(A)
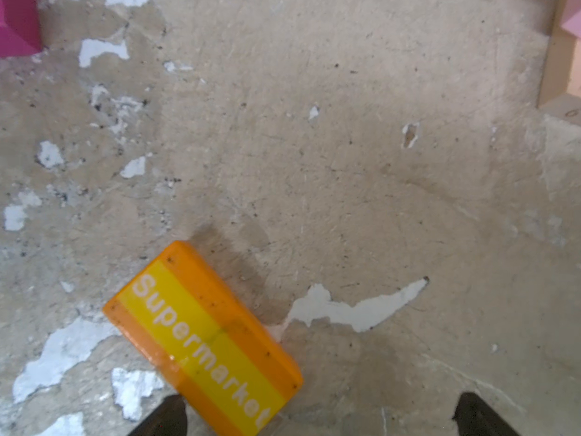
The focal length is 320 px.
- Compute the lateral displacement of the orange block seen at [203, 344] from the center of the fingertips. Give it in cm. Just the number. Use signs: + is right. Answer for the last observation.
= -3
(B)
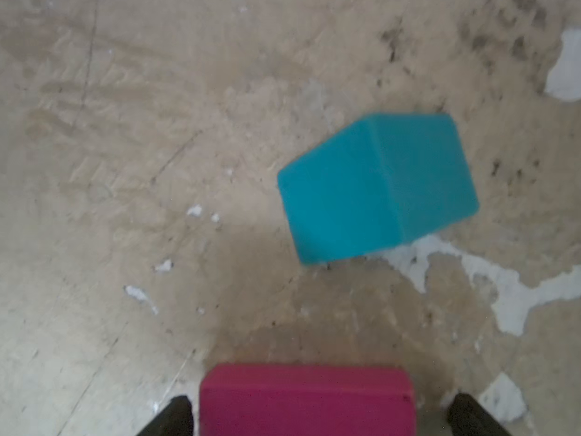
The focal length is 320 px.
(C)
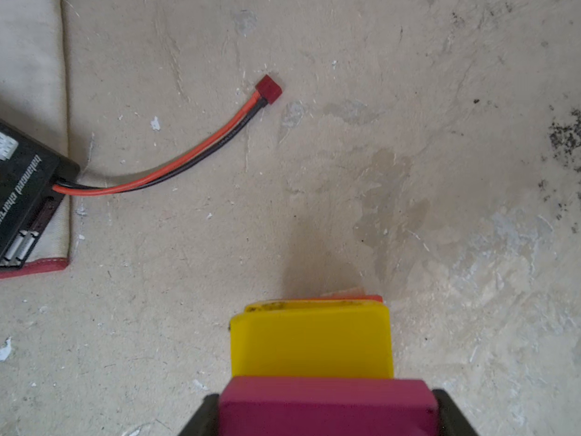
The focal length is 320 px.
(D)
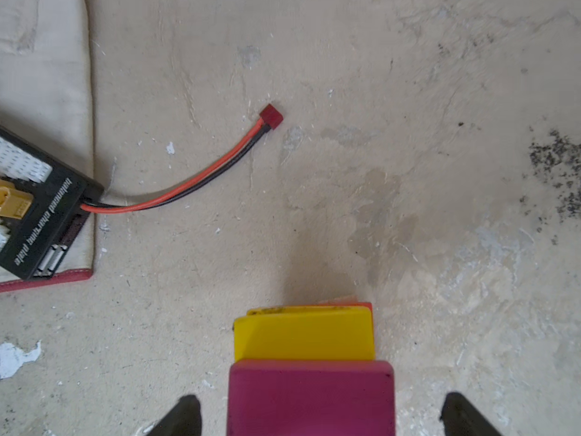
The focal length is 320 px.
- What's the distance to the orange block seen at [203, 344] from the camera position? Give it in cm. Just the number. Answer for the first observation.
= 9
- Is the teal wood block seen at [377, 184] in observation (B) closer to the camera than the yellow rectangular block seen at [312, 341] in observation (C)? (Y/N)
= Y
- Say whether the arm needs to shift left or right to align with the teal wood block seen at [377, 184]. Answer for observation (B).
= right
